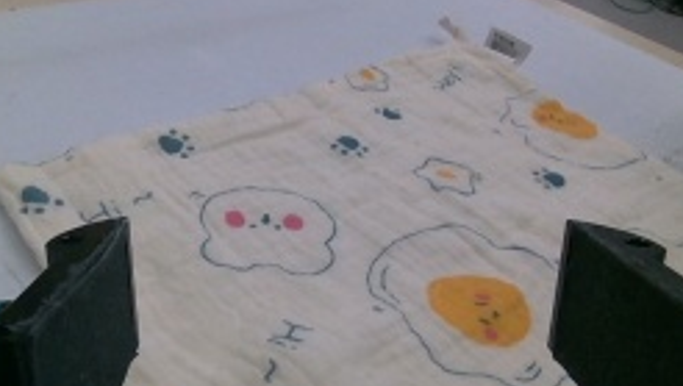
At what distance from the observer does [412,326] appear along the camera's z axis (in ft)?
0.68

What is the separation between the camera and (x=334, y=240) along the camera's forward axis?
9.20 inches

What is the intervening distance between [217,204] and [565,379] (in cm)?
13.9

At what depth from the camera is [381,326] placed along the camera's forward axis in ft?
0.67

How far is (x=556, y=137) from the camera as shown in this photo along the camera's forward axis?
0.34 m

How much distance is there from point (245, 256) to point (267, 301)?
22 millimetres

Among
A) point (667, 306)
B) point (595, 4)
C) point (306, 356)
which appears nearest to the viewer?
point (667, 306)

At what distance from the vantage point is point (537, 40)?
18.14 inches

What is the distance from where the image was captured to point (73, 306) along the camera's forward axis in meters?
0.07

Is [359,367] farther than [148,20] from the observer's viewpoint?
No

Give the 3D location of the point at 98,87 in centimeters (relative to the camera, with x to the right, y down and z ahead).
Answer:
(-11.8, -5.1, 28.5)

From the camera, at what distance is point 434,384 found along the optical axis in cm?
18.9

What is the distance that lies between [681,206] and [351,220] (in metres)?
0.17

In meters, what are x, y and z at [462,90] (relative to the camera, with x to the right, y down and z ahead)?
(0.070, -0.060, 0.368)

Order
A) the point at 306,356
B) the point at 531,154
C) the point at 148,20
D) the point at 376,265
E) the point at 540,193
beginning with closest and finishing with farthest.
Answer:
the point at 306,356, the point at 376,265, the point at 540,193, the point at 531,154, the point at 148,20

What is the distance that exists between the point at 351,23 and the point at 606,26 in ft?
0.86

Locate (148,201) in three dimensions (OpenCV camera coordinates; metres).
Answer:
(-0.075, 0.003, 0.228)

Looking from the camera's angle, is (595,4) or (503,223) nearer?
(503,223)

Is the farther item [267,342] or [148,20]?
[148,20]

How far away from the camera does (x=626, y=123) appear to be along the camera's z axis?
1.229 ft

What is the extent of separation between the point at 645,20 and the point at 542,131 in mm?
2946

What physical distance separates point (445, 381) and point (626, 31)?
465mm

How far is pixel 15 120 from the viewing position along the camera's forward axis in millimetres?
250
